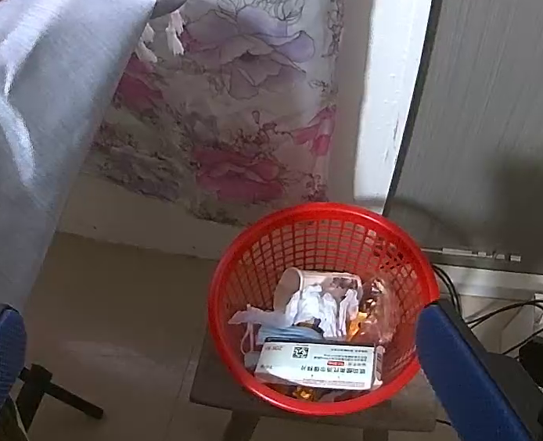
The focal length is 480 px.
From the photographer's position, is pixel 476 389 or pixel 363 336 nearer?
pixel 476 389

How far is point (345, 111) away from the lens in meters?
0.570

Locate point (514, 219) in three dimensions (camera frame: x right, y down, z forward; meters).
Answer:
(0.399, 0.006, 0.723)

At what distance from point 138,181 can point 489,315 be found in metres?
0.661

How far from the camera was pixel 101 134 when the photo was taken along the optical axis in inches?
23.16

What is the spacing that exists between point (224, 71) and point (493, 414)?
0.399 m

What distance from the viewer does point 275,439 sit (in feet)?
2.452

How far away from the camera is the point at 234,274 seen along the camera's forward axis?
478mm

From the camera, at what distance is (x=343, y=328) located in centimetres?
45.9

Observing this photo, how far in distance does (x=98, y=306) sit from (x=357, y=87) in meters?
0.643

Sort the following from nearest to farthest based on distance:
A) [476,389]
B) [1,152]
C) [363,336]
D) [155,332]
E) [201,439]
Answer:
1. [476,389]
2. [1,152]
3. [363,336]
4. [201,439]
5. [155,332]

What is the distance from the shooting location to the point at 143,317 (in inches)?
34.37

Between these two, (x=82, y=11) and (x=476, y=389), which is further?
(x=82, y=11)

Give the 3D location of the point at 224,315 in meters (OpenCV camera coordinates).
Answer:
(-0.043, 0.091, 0.454)

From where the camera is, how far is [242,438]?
708 millimetres

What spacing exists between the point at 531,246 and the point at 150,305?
70.7 cm

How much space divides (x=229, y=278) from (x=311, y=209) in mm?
109

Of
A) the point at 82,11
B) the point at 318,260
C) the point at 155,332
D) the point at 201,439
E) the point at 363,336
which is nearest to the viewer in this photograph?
the point at 82,11

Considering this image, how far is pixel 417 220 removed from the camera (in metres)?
0.777

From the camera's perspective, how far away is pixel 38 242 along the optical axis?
20.4 cm

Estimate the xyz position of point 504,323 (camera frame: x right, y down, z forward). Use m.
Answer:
(0.440, 0.200, 0.825)

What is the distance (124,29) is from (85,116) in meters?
0.048
